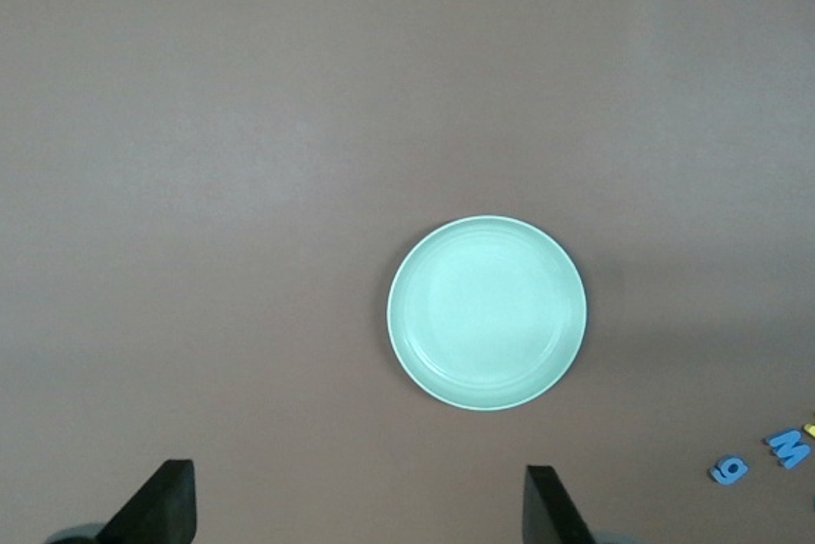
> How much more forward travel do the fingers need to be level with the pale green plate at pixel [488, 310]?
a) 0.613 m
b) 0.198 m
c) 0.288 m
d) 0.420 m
d
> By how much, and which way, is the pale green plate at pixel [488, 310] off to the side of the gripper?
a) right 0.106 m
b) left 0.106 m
a
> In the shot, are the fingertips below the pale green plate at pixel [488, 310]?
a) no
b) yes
b
